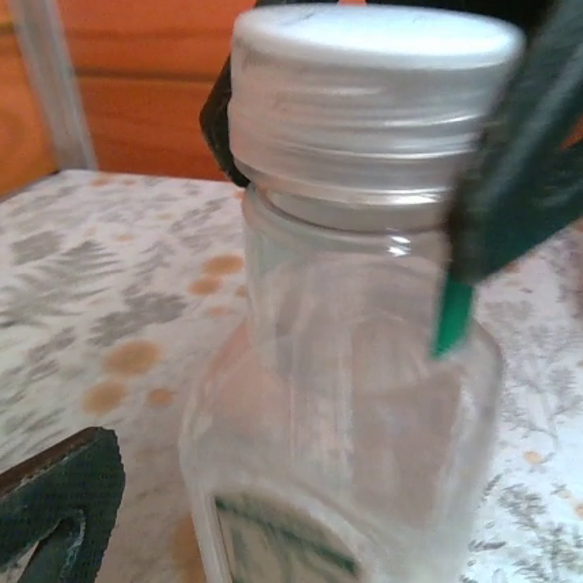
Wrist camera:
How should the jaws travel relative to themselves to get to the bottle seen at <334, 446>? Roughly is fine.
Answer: 6 mm to the left; 13 mm up; 11 mm back
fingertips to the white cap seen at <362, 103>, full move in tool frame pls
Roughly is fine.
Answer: 2 mm to the left; 63 mm up; 10 mm back
